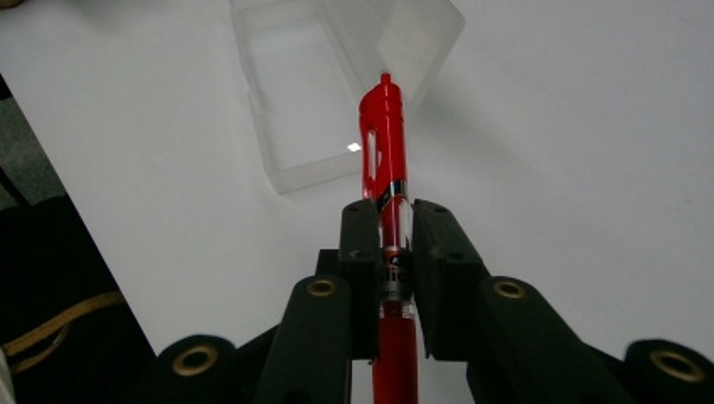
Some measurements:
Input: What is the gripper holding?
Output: The gripper is holding a red pen between its jaws.
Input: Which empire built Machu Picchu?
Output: Machu Picchu was built by the Inca Empire.
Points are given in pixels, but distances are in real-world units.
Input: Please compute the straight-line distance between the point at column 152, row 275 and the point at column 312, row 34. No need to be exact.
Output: 22 centimeters
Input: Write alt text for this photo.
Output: A black gripper holds a red pen above a white table, with an open translucent plastic box behind it.
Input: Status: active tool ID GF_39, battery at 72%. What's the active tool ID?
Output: GF_39
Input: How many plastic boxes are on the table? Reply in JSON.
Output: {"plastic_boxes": 1}
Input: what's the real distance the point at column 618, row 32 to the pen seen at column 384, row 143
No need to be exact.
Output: 28 centimeters
